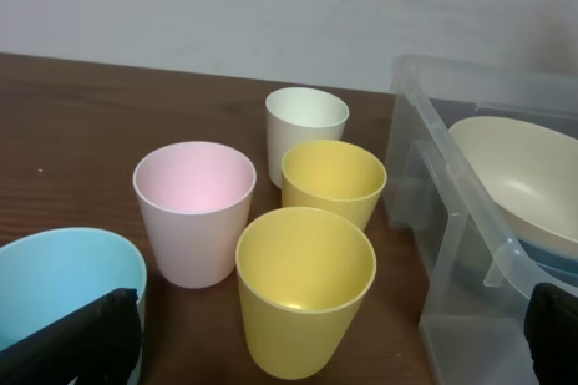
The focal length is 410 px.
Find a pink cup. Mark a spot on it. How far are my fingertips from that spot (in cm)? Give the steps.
Where the fingertips would meet: at (321, 307), depth ≈ 9.5 cm
Pink cup: at (193, 177), depth ≈ 29.4 cm
Ahead = object depth - fingertip depth = 29.4 - 9.5 = 19.9 cm
Right of the fingertips ≈ -9.5 cm
Down from the fingertips ≈ -2.4 cm
Distance = √(ahead² + right² + down²) = √(19.9² + (-9.5)² + (-2.4)²) = 22.2 cm
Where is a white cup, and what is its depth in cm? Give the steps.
Pixel: (307, 112)
Opposite edges: (268, 138), (340, 135)
Size in pixels = √((340 - 268)² + (138 - 135)²) = 72 px
Actual size ≈ 6.4 cm
Depth = focal length × actual size / size in pixels = 410 × 6.4 / 72 = 36.4 cm
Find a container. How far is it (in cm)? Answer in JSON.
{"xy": [485, 274], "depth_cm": 19.7}
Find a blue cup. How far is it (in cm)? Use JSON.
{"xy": [57, 268], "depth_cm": 20.8}
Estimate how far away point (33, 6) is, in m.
0.514
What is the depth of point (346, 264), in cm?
24.7
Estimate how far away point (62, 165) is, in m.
0.371
